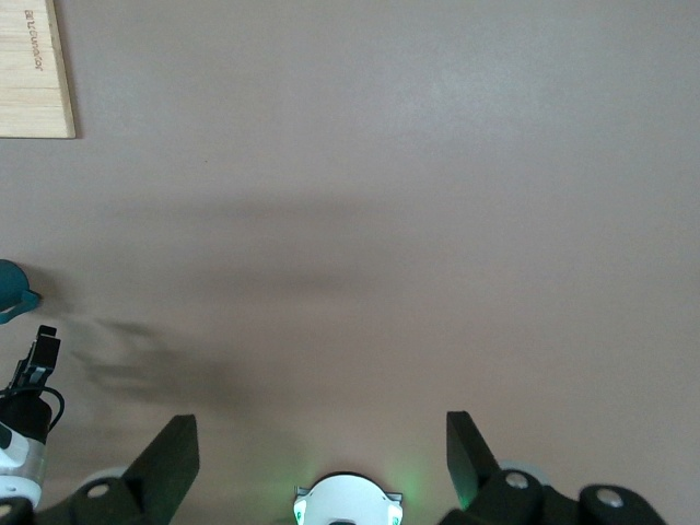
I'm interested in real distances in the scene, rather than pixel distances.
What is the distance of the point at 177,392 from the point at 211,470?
0.523 ft

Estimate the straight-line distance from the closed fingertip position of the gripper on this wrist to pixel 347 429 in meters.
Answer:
0.562

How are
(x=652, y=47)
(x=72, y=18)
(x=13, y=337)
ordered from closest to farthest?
(x=652, y=47) < (x=72, y=18) < (x=13, y=337)

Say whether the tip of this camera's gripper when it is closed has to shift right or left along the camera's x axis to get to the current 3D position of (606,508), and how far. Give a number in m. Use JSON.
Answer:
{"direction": "right", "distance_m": 0.067}

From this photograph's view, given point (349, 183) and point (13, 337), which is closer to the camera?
point (349, 183)

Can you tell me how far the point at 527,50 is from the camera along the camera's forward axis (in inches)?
20.47

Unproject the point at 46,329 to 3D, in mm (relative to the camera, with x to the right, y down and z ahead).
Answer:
(-434, 93, 593)

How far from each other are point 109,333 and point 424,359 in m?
0.497

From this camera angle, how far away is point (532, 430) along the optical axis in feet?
2.178

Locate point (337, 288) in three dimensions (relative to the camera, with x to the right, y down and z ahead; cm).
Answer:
(-2.2, 3.5, 62.1)

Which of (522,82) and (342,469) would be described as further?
(342,469)

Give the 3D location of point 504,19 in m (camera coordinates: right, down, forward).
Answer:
(0.186, -0.299, 0.512)

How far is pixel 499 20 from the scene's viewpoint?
51.3cm

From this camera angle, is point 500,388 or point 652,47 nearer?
point 652,47

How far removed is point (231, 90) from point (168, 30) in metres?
0.107

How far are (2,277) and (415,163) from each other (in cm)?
61.4

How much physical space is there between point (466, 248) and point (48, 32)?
0.618 meters

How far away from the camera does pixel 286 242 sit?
0.608m

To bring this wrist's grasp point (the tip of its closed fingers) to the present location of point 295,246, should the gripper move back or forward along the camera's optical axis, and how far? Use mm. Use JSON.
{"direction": "forward", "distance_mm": 445}

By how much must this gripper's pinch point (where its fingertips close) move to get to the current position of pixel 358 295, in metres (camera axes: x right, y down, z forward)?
(0.019, -0.013, 0.458)

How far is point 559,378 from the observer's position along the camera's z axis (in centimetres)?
63.7

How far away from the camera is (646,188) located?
0.554m

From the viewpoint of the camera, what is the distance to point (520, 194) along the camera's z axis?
56.8 cm

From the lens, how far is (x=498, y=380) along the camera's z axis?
2.113 feet

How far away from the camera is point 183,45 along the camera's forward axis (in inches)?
21.50

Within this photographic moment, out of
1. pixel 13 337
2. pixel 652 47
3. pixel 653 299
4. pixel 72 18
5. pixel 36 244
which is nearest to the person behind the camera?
pixel 652 47

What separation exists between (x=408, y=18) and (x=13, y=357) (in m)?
0.795
